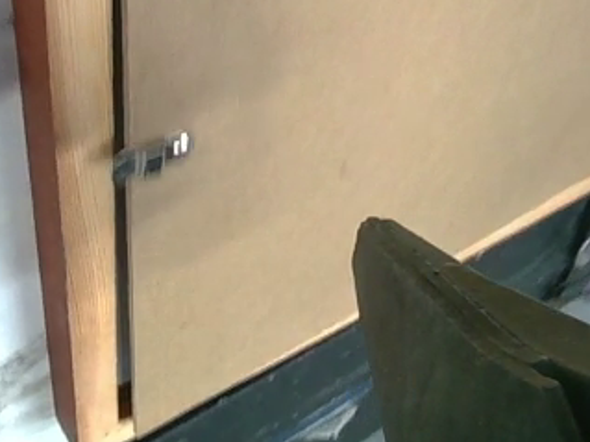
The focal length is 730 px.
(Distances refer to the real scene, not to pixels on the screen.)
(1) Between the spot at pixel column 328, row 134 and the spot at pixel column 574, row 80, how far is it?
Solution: 136 mm or so.
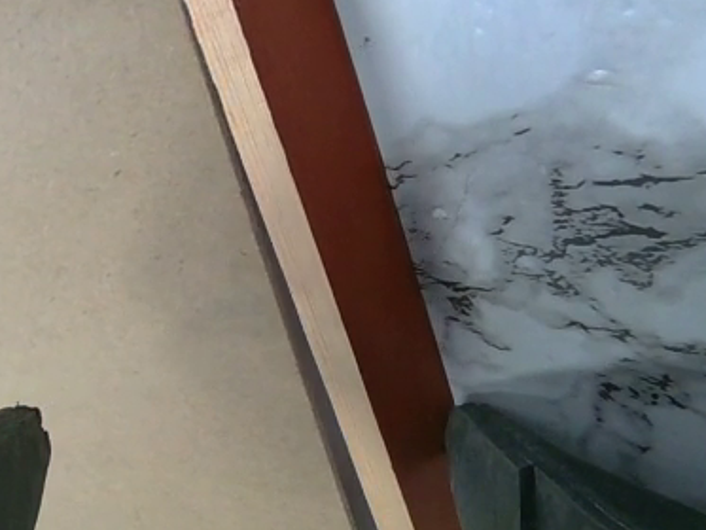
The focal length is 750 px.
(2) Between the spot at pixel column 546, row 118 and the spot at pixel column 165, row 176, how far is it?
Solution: 82 mm or so.
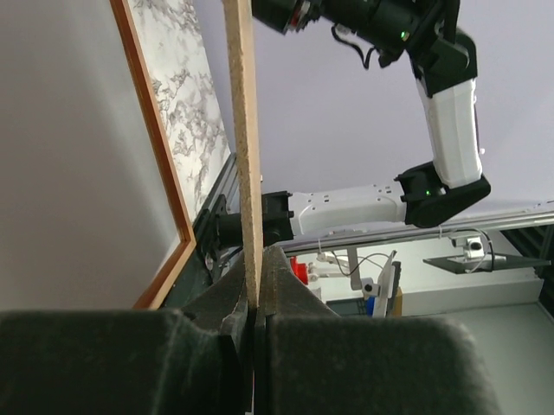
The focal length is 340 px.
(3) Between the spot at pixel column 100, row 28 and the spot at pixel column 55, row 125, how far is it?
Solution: 144 mm or so.
